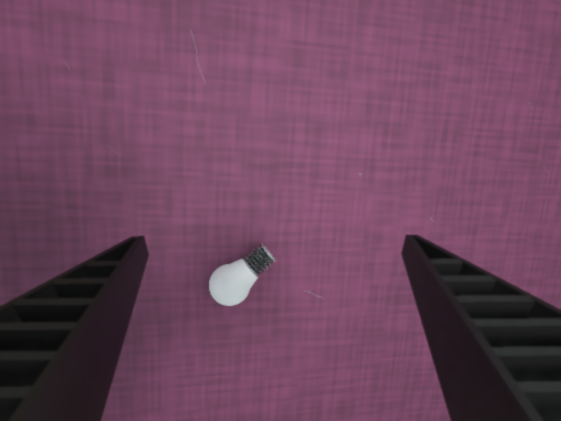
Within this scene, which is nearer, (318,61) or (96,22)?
(96,22)

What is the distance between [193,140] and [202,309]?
121 millimetres

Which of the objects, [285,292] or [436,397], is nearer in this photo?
[285,292]

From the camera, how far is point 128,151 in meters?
0.24

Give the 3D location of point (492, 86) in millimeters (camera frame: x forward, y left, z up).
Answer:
(289, -162, 95)

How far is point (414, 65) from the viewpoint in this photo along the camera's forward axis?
27.3 cm

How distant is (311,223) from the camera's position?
0.28m

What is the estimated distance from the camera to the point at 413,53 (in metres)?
0.27

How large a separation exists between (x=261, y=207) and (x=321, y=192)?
0.05m

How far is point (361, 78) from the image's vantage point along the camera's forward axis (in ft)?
0.88

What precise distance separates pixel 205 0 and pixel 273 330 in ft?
0.77

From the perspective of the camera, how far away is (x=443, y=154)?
0.29 meters

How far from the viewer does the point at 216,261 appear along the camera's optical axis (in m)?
0.27

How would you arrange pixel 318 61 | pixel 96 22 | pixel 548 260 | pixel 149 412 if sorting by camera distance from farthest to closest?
pixel 548 260
pixel 149 412
pixel 318 61
pixel 96 22

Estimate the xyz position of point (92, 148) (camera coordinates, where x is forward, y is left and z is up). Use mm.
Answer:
(241, 120, 39)

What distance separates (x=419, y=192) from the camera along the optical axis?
0.29 m

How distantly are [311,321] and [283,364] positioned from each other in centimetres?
4.1

